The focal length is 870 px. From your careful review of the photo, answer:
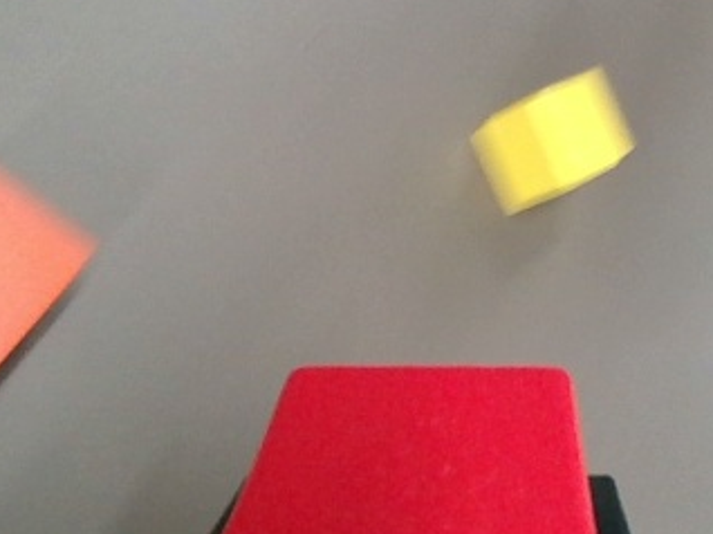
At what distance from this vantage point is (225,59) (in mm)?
399

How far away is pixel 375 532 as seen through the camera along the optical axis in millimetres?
111

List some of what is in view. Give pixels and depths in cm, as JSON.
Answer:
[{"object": "red block", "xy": [411, 505], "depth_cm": 11.5}]

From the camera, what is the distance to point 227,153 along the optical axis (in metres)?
0.390

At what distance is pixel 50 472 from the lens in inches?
13.02

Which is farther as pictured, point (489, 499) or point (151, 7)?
point (151, 7)

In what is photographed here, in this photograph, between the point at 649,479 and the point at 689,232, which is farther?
the point at 689,232

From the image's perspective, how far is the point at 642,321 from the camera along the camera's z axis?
504mm

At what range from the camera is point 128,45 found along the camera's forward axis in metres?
0.377

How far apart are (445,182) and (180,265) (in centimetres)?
14.8

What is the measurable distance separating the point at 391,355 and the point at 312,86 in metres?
0.134

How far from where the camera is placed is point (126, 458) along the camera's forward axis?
0.344m

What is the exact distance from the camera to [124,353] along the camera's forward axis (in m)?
0.352

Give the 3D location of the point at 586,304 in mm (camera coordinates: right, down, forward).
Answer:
(130, 21, 483)

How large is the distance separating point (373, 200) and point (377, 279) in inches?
1.53

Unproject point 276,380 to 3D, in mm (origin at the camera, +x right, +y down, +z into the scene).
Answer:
(-32, 47, 381)

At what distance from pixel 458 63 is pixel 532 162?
0.250 feet

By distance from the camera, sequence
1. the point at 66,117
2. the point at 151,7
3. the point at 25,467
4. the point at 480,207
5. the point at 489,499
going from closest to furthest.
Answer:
1. the point at 489,499
2. the point at 25,467
3. the point at 66,117
4. the point at 151,7
5. the point at 480,207
